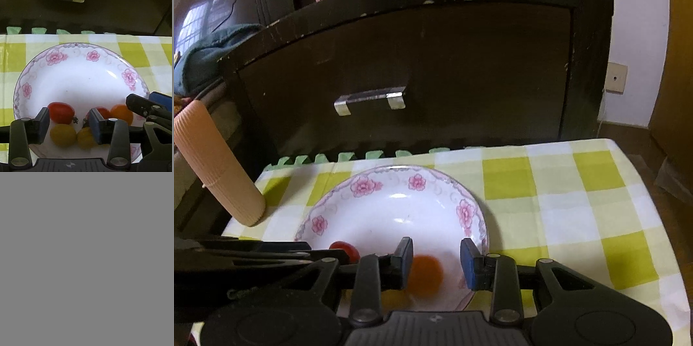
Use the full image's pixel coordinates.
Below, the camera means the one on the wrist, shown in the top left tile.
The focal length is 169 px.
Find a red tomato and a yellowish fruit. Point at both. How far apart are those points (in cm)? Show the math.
Red tomato: pixel (61, 112), depth: about 18.7 cm
Yellowish fruit: pixel (62, 134), depth: about 17.6 cm
Gap across the image: about 2.3 cm
Depth gap = 18.7 - 17.6 = 1.1 cm
Total distance = sqrt(gap across the image^2 + depth gap^2) = sqrt(2.3^2 + 1.1^2) = 2.5 cm
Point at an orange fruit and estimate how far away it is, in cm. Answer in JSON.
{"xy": [121, 114], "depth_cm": 19.4}
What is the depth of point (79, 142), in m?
0.178
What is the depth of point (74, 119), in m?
0.204
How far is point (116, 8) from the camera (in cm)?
27.3
